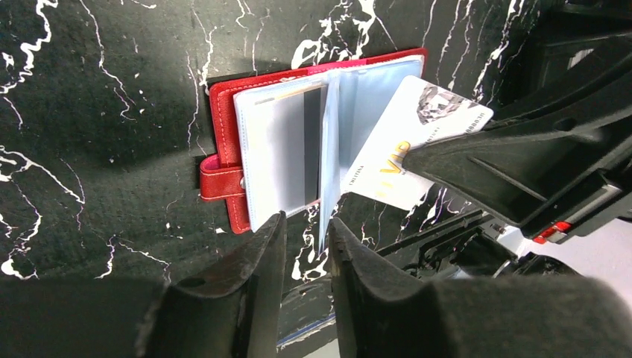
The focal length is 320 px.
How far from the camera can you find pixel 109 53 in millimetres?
135

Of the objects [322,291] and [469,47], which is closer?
[469,47]

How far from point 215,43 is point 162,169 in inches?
2.82

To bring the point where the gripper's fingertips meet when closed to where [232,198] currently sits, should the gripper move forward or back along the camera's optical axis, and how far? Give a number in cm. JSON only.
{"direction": "forward", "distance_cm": 5.4}

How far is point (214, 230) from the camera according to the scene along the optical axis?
0.703ft

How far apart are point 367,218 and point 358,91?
0.446ft

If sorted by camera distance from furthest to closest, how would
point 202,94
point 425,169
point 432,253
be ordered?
1. point 432,253
2. point 425,169
3. point 202,94

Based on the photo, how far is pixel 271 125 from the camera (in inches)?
7.47

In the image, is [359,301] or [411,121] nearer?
[359,301]

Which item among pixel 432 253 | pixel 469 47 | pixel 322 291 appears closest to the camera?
pixel 469 47

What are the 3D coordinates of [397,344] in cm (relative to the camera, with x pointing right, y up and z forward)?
(1.3, -2.4, 4.7)

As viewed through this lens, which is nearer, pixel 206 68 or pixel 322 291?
pixel 206 68

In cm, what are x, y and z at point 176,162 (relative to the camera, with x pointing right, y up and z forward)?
(-7.3, 1.1, 17.6)

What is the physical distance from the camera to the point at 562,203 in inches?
6.74

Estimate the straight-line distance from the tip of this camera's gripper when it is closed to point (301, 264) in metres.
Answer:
0.148

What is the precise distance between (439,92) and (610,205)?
10.2cm

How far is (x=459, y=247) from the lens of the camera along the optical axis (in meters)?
0.445

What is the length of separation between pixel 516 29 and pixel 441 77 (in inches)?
3.67

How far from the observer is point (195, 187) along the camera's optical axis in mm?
191

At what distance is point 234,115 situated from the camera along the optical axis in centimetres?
17.5

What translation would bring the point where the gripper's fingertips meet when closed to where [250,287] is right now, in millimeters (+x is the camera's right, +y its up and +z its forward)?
(-11, -6, -77)

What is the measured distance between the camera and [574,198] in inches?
6.53

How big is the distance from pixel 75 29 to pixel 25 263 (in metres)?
0.119

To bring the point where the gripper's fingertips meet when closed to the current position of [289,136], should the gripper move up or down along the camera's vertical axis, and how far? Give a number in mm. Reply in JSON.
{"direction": "up", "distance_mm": 46}

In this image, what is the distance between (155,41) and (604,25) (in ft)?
1.078

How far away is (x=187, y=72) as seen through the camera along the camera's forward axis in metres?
0.156

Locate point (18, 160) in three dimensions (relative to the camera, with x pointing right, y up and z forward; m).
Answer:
(-0.126, 0.009, 0.138)
